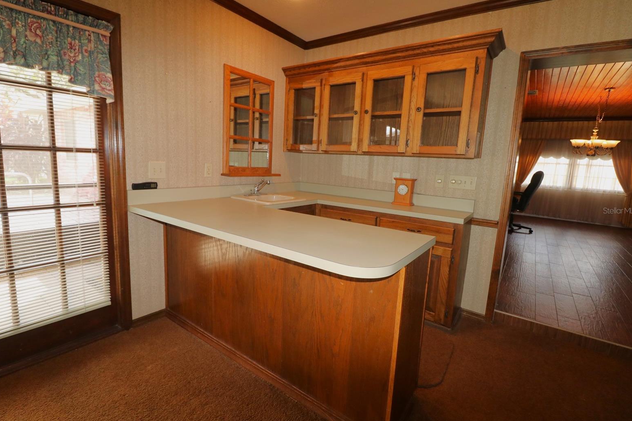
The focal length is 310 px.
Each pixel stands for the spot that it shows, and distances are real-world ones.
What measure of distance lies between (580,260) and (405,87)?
3816 mm

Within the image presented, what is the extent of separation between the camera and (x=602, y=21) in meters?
1.96

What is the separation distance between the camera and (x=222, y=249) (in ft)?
5.96

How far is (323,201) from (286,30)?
1671 mm

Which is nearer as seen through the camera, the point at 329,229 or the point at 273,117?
the point at 329,229

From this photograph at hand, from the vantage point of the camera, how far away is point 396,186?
8.82 feet

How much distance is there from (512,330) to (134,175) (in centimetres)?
293

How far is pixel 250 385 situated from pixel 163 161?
155cm

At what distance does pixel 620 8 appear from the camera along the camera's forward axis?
192 cm

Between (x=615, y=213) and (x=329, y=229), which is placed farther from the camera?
(x=615, y=213)

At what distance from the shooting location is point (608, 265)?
13.3ft

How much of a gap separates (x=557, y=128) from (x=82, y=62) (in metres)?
9.03

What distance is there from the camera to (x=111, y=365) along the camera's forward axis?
5.75 feet

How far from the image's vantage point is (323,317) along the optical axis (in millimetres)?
1410

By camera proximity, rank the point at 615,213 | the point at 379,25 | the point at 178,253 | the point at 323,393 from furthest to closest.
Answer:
the point at 615,213 → the point at 379,25 → the point at 178,253 → the point at 323,393

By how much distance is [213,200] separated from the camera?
2.41 metres

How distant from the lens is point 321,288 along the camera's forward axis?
1407 mm

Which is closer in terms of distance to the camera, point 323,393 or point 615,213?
point 323,393

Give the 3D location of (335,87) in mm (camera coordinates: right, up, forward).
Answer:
(173, 1106, 2777)

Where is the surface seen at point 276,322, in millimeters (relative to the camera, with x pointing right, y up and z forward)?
(-204, -582, 1600)

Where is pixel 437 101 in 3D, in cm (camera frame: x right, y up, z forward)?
(90, 81, 230)

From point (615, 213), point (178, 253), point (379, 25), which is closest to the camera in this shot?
point (178, 253)

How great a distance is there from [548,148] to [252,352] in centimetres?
875
